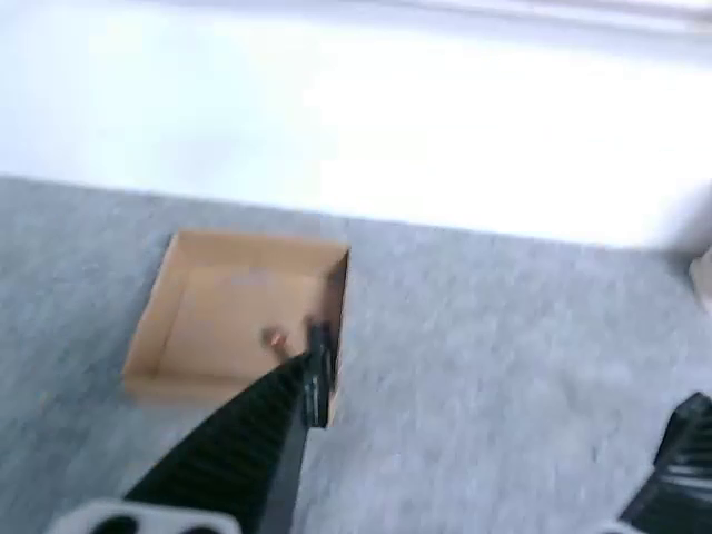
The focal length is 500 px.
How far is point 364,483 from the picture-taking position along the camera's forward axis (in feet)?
1.196

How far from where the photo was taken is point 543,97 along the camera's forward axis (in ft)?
1.336

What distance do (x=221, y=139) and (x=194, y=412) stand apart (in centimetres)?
24.6

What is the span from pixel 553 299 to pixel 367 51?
10.95 inches

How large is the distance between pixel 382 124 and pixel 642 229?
11.24 inches

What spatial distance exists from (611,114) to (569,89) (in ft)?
0.145

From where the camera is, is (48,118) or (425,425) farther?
(48,118)

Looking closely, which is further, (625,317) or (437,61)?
(625,317)

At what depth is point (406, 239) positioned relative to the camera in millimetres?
513

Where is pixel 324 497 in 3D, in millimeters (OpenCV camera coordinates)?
(-31, 164, 358)

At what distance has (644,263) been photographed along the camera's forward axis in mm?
510

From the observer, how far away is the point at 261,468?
87 mm

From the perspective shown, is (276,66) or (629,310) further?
(629,310)

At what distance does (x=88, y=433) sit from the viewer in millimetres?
378

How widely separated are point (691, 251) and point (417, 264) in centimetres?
28.9

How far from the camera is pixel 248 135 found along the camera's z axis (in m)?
0.466

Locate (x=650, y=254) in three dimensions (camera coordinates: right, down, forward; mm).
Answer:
(289, -13, 517)

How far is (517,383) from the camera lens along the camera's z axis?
1.380 ft

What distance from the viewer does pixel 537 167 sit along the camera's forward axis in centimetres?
46.1

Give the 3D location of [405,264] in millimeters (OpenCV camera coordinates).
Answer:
(37, -3, 493)

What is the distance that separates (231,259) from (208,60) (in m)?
0.172
